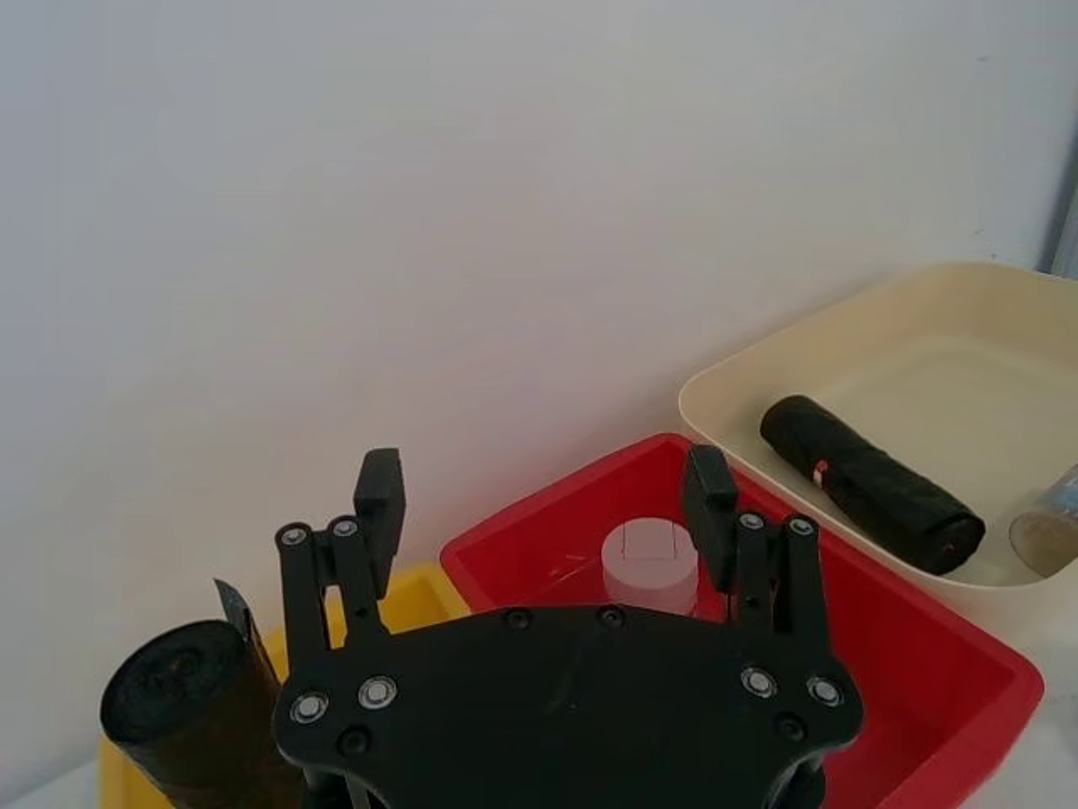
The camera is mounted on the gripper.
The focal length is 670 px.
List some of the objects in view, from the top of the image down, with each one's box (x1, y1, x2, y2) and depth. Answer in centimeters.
beige plastic basin: [680, 263, 1078, 644], 57.9 cm
black plastic bag roll: [760, 396, 985, 575], 40.9 cm
red plastic bin: [441, 435, 1044, 809], 31.0 cm
white round container: [601, 517, 699, 615], 34.1 cm
yellow plastic bin: [99, 565, 470, 809], 37.5 cm
black plastic bag roll: [101, 620, 302, 809], 21.0 cm

